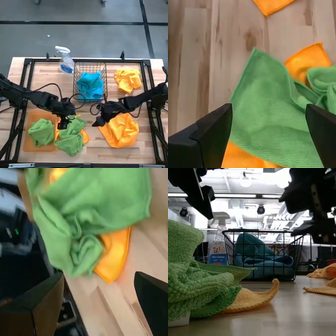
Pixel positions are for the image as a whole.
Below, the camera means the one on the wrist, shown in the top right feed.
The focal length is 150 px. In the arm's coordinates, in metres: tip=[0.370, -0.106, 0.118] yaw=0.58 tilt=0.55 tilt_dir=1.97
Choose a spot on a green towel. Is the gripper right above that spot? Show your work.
Green towel: pixel (270, 112)
Where the gripper would land: (256, 113)
Offset right in the image ~ 0.020 m
Offset up in the image ~ 0.001 m
Image right, in the arm's axes = (cos(yaw), sin(yaw)) = (cos(0.58), sin(0.58)) = (0.836, 0.548)
Image up, in the arm's axes = (-sin(yaw), cos(yaw)) = (-0.548, 0.836)
Move = offset right * image right + offset up * image up = 0.020 * (0.836, 0.548) + 0.001 * (-0.548, 0.836) = (0.016, 0.012) m
Target = tip + move = (0.370, -0.106) + (0.016, 0.012) = (0.386, -0.094) m
Distance to move = sqrt(0.016**2 + 0.012**2) = 0.02000 m
Lined up (within 0.02 m)? 0.02000 >= 0.02, so no
